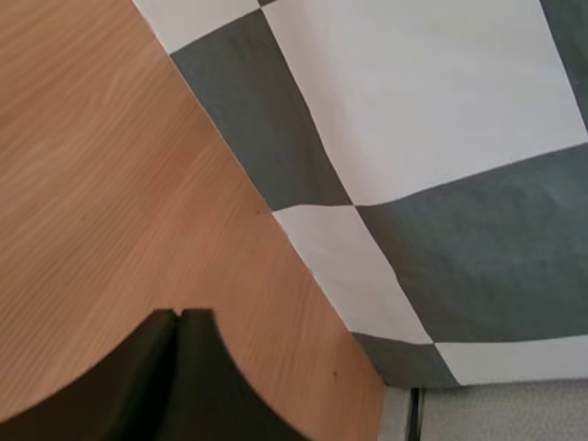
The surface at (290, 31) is 0.10 m above the tabletop.
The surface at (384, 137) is 0.13 m above the tabletop.
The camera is 0.25 m above the tabletop.
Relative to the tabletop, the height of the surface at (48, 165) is 0.00 m.
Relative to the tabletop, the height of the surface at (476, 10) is 0.20 m.
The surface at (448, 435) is 0.07 m above the tabletop.
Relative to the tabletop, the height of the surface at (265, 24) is 0.08 m.
